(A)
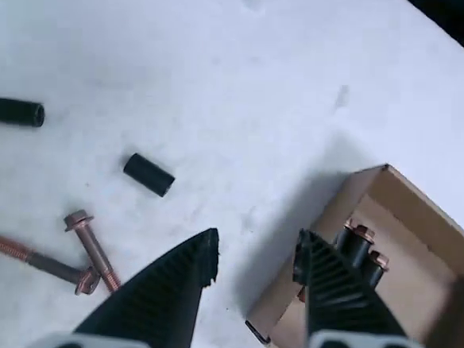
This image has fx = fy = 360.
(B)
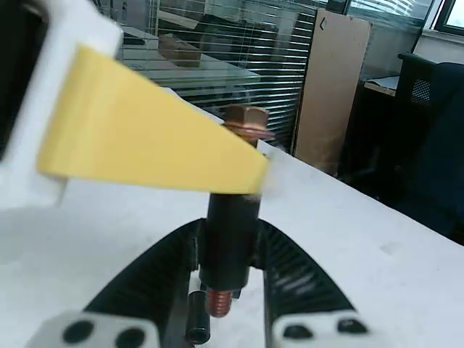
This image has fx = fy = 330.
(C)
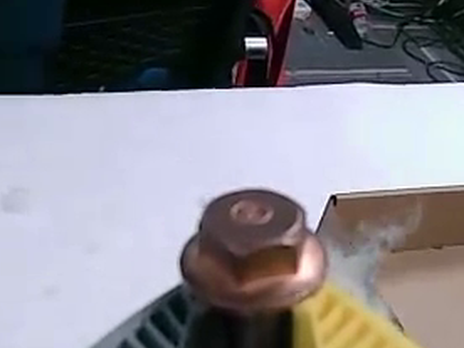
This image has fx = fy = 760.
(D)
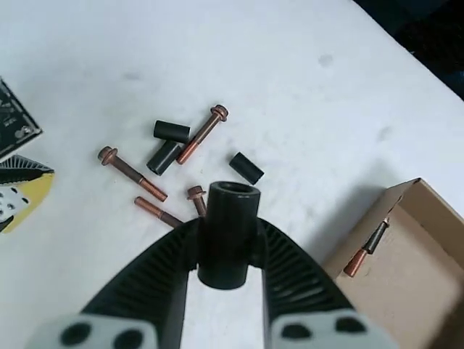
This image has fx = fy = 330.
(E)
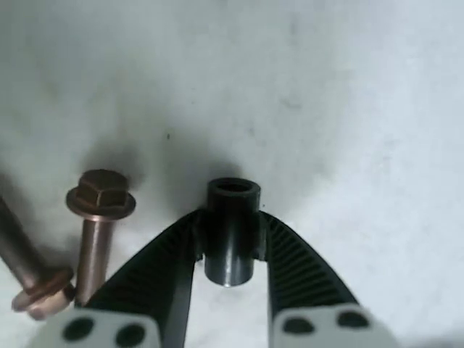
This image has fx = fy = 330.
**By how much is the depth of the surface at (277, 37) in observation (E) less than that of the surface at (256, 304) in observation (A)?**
149 millimeters.

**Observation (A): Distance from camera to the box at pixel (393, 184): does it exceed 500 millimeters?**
No.

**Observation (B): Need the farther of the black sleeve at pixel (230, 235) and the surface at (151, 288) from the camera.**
The black sleeve at pixel (230, 235).

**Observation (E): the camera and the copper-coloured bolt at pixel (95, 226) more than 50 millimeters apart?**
Yes.

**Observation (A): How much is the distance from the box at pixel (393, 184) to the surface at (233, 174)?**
Roughly 113 millimeters.

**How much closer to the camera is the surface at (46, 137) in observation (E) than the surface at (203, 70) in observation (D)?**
246 millimeters.

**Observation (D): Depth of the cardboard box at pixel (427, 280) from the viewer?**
Roughly 340 millimeters.

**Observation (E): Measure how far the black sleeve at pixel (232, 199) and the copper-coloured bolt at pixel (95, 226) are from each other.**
Roughly 44 millimeters.

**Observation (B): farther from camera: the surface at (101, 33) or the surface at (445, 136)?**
The surface at (445, 136).

